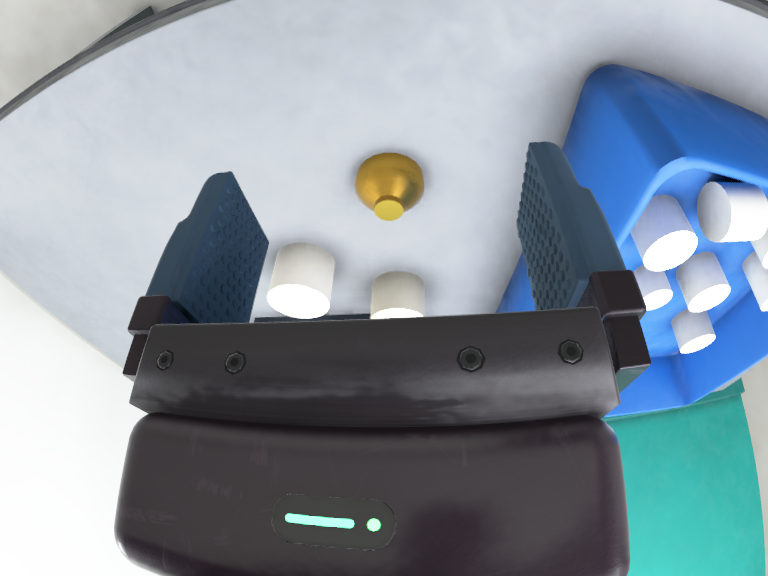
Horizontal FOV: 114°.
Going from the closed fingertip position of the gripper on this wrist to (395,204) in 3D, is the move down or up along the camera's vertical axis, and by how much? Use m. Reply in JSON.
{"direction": "up", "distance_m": 0.035}

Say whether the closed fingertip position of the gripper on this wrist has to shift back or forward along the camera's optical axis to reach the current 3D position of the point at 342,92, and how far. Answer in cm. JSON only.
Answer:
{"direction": "forward", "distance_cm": 13.4}

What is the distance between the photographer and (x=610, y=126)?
20.5cm

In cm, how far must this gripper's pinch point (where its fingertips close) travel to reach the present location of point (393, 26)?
16.8

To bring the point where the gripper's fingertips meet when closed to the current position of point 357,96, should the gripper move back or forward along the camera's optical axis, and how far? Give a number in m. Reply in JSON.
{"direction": "forward", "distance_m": 0.137}

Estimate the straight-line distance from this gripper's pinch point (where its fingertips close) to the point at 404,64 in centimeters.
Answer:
17.0

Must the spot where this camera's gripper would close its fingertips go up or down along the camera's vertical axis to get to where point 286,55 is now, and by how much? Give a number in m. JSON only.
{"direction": "up", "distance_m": 0.133}

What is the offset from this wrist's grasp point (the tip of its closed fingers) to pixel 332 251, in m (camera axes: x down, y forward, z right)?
(-0.009, 0.292, -0.055)

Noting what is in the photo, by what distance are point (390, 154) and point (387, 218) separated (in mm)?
54

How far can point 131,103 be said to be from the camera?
0.836ft

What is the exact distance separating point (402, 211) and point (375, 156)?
52mm

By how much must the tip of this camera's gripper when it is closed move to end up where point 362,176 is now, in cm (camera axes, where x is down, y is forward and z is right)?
(-6.1, 18.3, -1.7)

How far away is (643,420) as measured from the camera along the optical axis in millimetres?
1031

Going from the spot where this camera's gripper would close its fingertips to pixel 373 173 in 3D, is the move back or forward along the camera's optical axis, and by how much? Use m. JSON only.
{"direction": "forward", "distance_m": 0.177}

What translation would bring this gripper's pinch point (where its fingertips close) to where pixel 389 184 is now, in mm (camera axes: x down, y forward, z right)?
(-51, 175, 5)

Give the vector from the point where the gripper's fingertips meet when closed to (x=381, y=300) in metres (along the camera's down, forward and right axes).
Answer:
(0.045, 0.304, -0.002)

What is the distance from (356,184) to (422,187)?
0.183 feet

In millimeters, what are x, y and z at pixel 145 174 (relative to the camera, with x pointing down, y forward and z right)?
(-112, 322, -236)

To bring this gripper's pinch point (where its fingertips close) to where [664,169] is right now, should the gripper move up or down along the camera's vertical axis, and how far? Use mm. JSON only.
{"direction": "up", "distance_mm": 32}

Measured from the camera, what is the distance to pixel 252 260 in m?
0.13
